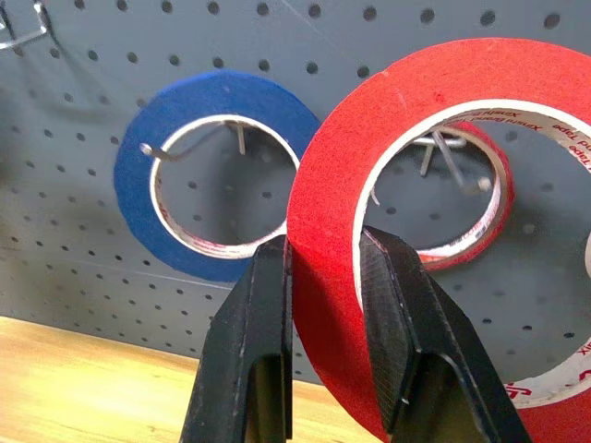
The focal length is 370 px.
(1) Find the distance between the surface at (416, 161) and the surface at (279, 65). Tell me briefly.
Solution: Somewhere around 87 millimetres.
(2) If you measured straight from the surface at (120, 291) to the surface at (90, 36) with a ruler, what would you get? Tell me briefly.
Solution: Roughly 214 millimetres in a straight line.
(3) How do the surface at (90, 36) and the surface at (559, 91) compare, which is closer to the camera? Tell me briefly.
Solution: The surface at (559, 91) is closest.
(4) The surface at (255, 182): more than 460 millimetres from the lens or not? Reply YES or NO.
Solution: NO
